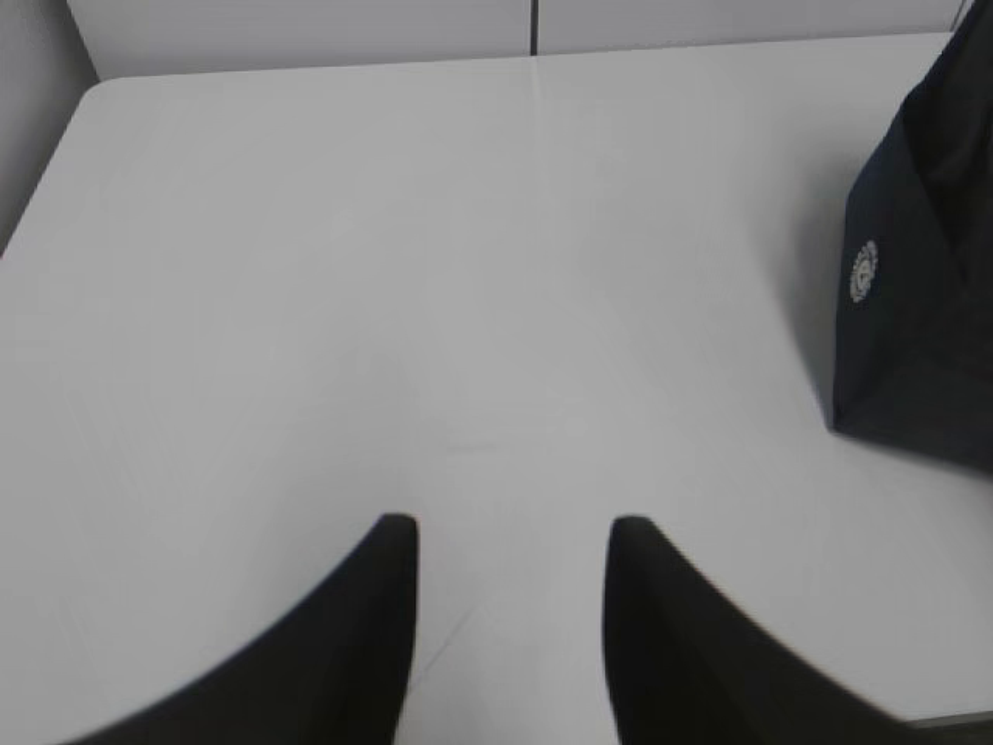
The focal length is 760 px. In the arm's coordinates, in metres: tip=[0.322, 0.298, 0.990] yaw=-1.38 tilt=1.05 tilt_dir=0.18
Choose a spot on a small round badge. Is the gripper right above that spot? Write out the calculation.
Small round badge: at (864, 269)
Spot straight below the gripper: below the image
Gap right in the image ≈ 0.198 m
Gap up in the image ≈ 0.251 m
Image right, in the arm's axes = (cos(yaw), sin(yaw)) = (cos(-1.38), sin(-1.38)) = (0.190, -0.982)
Image up, in the arm's axes = (-sin(yaw), cos(yaw)) = (0.982, 0.190)
Move = gap right × image right + gap up × image up = 0.198 × (0.190, -0.982) + 0.251 × (0.982, 0.190) = (0.284, -0.147) m
Goal = tip + move = (0.322, 0.298) + (0.284, -0.147) = (0.606, 0.151) m
Length of the move = √(0.284² + (-0.147)²) = 0.320 m
Lined up (within 0.02 m)? 0.320 ≥ 0.02, so no
